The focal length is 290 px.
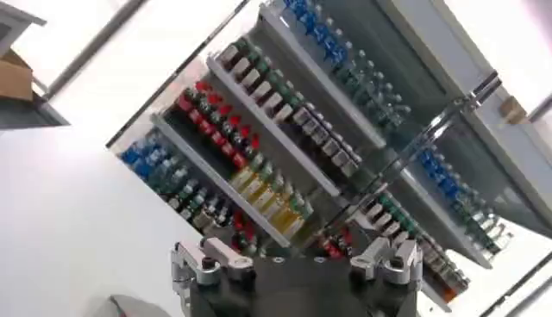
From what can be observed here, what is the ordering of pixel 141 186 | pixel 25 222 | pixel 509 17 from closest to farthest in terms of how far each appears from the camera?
pixel 25 222, pixel 141 186, pixel 509 17

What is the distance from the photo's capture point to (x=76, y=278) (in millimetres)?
311

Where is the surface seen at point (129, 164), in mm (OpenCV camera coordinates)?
(-680, 9, 1310)

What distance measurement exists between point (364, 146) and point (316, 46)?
597 mm

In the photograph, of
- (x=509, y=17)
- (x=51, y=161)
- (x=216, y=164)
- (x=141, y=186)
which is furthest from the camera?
(x=509, y=17)

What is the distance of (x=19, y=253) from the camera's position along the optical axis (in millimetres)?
284

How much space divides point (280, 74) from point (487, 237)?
1.49 m

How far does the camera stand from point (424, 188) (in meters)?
1.56

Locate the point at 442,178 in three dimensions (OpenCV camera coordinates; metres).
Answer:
(0.908, 0.090, 1.547)

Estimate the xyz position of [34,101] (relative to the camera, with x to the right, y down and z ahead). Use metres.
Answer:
(-1.546, -0.390, 1.802)

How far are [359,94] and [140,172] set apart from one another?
112.8cm

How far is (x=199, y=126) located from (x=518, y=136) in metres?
1.73

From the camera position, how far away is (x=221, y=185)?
4.403ft

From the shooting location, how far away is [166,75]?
1.86m

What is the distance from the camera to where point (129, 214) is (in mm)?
473

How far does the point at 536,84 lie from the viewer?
5.557 ft

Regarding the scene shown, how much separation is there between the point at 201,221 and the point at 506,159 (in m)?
1.73

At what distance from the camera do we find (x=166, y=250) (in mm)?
479

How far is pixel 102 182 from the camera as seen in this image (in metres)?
0.48

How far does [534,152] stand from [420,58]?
2.924 ft

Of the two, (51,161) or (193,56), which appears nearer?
(51,161)

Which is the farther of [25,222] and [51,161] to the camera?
[51,161]
